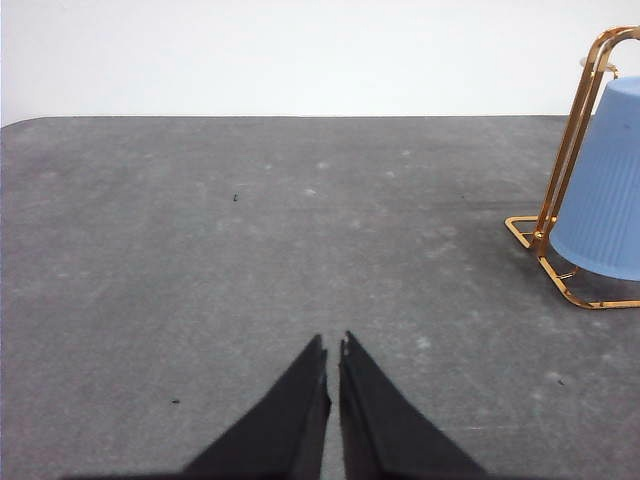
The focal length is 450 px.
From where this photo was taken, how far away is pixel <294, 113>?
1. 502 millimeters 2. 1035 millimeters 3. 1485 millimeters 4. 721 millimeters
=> 4.
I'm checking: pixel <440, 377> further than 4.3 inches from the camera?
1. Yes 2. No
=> 1.
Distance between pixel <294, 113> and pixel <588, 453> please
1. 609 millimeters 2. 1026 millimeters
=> 1.
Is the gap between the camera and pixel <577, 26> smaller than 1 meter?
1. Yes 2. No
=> 1.
